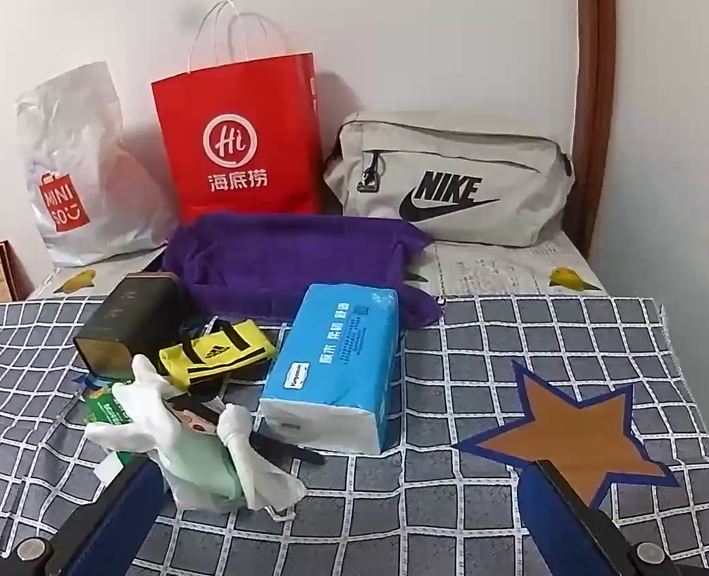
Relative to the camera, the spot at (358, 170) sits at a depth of 61.2 cm.
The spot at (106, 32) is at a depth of 56.5 cm.
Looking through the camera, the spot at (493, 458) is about 29.1 cm away.
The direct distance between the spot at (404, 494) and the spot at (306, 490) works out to 7.4 cm.
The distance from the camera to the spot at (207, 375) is 35.3 cm.
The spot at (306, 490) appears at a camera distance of 28.2 cm.
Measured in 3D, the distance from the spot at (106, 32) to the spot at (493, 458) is 87.2 cm.
